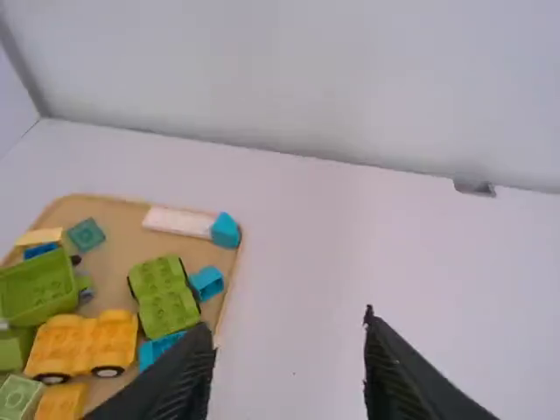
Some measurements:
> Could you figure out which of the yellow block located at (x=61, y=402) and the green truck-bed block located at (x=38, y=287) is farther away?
green truck-bed block
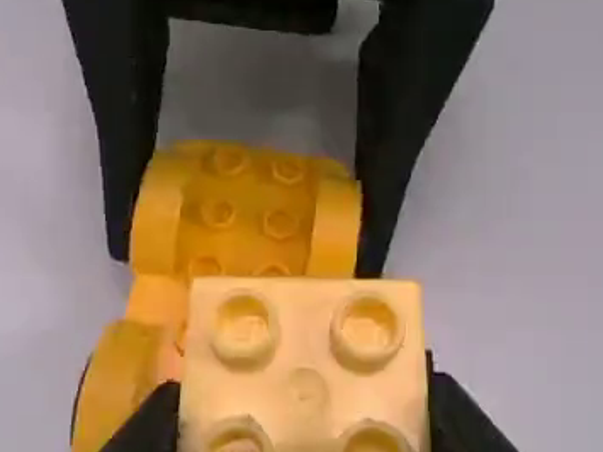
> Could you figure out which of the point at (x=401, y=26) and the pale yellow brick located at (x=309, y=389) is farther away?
point at (x=401, y=26)
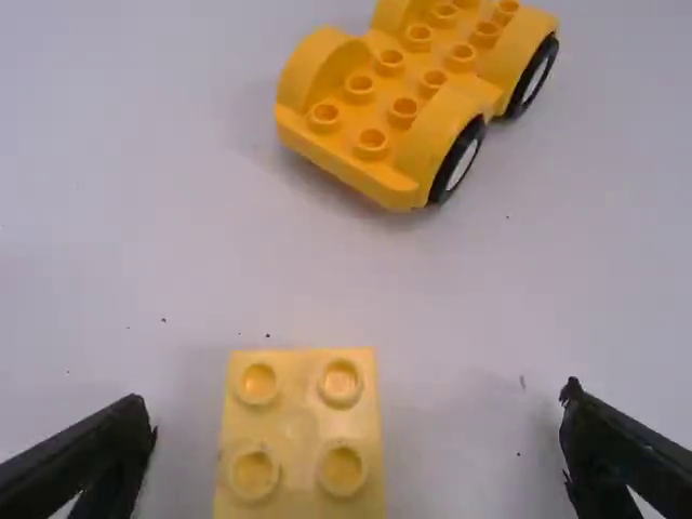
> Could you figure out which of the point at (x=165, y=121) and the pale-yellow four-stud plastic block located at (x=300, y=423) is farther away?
point at (x=165, y=121)
